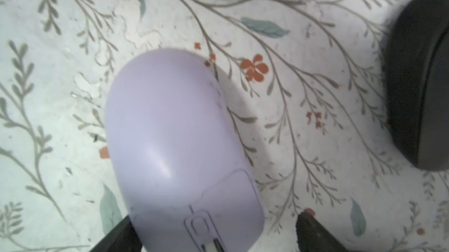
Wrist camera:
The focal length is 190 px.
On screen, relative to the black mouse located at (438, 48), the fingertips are lower.
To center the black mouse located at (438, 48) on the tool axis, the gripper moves 110 millimeters right and 75 millimeters up.
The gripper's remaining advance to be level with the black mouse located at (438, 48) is 38 millimeters.
